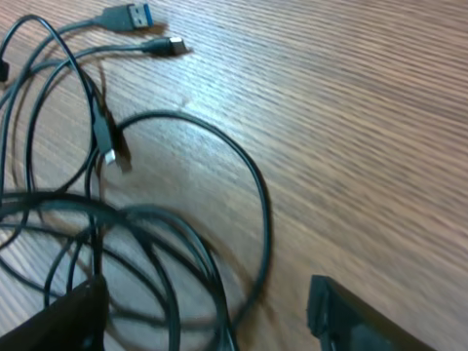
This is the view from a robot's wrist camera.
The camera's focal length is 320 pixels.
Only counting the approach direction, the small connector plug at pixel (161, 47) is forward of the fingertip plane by 13.3 centimeters.
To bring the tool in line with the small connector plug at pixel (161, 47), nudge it left.
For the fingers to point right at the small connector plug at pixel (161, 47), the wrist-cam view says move up.
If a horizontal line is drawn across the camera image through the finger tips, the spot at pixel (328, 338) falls below it.
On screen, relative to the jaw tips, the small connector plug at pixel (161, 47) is higher.
